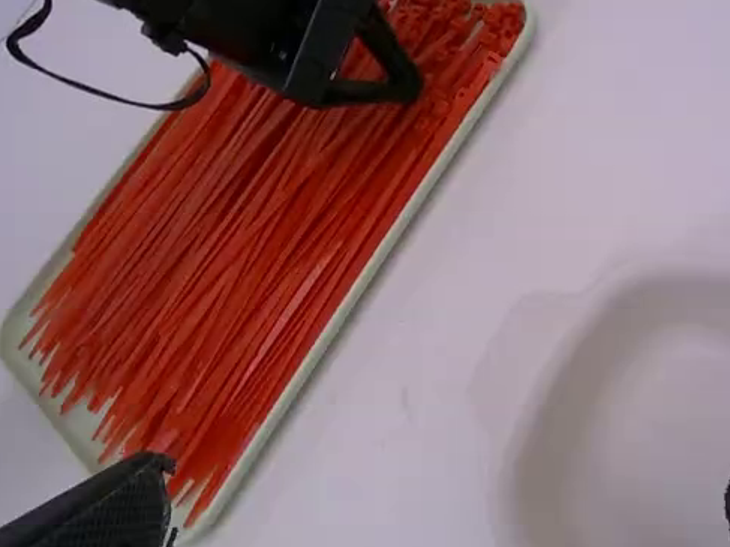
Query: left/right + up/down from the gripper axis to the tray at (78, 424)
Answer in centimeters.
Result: It's 23.3 centimeters to the left and 17.4 centimeters down in the gripper's frame.
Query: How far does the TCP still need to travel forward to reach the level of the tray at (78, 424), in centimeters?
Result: 21.3 centimeters in the pointing direction.
